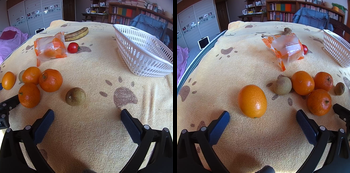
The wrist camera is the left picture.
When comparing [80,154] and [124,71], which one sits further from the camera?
[124,71]

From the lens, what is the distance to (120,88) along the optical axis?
0.135 meters

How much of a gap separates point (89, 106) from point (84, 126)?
1.19 inches

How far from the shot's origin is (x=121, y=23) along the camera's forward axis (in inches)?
47.17

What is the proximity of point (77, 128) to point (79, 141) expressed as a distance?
0.019 metres

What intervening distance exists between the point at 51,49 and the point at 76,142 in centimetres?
17.8

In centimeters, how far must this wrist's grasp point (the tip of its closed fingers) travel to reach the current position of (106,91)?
4.4

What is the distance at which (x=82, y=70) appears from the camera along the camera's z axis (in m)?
0.161

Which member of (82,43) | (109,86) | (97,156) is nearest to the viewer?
(97,156)

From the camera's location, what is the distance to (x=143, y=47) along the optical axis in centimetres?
19.8

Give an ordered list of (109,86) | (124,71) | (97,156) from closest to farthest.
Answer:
(97,156)
(109,86)
(124,71)

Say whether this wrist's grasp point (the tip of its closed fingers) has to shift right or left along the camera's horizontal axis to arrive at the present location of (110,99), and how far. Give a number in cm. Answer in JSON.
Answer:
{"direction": "right", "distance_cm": 3.6}

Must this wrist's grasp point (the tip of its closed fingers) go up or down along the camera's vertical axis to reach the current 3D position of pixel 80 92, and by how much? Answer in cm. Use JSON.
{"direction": "up", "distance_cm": 2.9}

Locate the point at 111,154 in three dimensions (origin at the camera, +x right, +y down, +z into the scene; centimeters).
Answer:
(3.2, 8.8, 7.6)

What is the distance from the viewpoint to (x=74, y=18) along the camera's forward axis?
12.240ft

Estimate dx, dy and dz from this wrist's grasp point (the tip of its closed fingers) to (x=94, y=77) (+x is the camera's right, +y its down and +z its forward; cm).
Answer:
(1.3, -5.4, 2.1)

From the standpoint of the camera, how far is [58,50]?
0.163 m

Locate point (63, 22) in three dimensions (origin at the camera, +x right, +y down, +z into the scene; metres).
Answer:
(-0.152, -0.426, 0.402)

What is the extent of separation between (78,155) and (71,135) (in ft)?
0.102

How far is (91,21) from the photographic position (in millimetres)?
2301

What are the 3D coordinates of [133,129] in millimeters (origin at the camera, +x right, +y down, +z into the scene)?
(50, 45, 67)

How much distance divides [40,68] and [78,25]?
1.142 feet

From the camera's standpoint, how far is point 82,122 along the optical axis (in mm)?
104

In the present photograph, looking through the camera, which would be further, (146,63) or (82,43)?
(82,43)

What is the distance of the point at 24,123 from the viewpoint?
9.4 centimetres

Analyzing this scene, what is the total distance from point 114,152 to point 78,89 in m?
0.100

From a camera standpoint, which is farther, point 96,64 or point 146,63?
point 96,64
